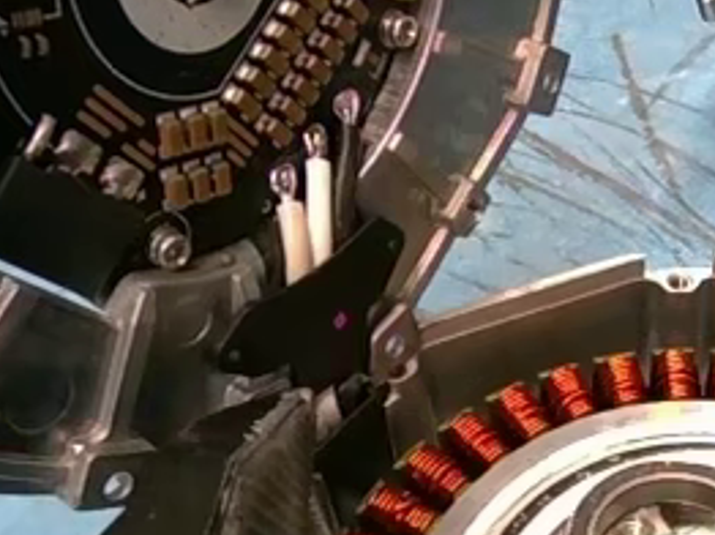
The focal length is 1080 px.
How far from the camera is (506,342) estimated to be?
0.123 metres

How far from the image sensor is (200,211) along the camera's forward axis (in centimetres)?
10.2

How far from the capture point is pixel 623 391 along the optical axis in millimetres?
116

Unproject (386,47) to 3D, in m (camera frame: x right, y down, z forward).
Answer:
(0.003, -0.022, 0.112)

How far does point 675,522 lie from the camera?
10.1 centimetres

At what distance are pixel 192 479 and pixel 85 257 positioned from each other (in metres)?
0.021

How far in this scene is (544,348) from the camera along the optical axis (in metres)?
0.124

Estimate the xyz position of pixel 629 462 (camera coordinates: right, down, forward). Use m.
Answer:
(0.027, 0.019, 0.103)

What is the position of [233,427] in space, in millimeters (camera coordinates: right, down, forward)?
(-11, 14, 95)

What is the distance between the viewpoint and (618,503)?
10.1 centimetres

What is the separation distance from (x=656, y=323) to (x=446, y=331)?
25mm

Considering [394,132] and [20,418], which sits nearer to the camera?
[20,418]

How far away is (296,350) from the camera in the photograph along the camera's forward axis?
0.351 ft

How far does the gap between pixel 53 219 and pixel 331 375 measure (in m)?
0.033

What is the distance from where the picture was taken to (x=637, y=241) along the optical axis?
0.567 ft

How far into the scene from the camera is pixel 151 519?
3.34 inches

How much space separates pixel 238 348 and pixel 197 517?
0.067 ft

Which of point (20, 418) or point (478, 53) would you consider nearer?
point (20, 418)
